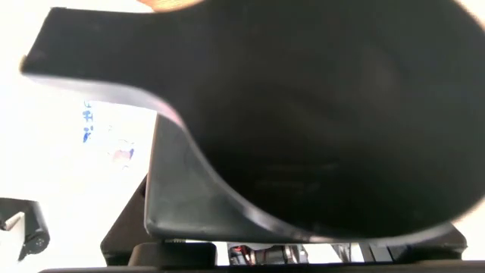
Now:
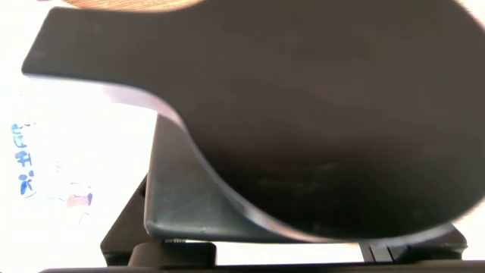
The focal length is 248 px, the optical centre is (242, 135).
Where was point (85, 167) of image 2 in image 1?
[132, 126]
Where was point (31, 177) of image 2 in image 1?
[91, 130]
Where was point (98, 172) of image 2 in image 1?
[141, 131]
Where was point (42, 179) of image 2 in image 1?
[98, 134]
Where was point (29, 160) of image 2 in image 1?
[91, 117]
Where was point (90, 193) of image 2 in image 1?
[132, 149]
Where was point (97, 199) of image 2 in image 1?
[137, 153]
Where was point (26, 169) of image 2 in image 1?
[89, 124]
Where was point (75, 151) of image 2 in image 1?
[127, 113]
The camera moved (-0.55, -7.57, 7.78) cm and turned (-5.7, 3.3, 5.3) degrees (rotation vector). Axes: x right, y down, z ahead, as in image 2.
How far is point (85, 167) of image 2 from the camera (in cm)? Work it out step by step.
Same point in image 1: (132, 126)
Lens distortion: small
Without the rotation = (132, 126) rotated by (5.7, -3.3, -5.3) degrees = (112, 112)
Shift in y = 112 − 167 = -55 px
Pixels from centre = 112 − 135 = -23 px
Depth = (focal length × move down − pixels from centre × move ahead) / shift = (248 × (-7.57) − (-23) × 7.78) / (-55) = (-1877.36 − (-178.94)) / (-55) = -1698.42 / (-55) = 30.9 cm
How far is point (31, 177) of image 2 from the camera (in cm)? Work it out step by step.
Same point in image 1: (91, 130)
Lens distortion: small
Without the rotation = (91, 130) rotated by (5.7, -3.3, -5.3) degrees = (69, 120)
Shift in y = 120 − 177 = -57 px
Pixels from centre = 120 − 135 = -15 px
Depth = (focal length × move down − pixels from centre × move ahead) / shift = (248 × (-7.57) − (-15) × 7.78) / (-57) = (-1877.36 − (-116.7)) / (-57) = -1760.66 / (-57) = 30.9 cm
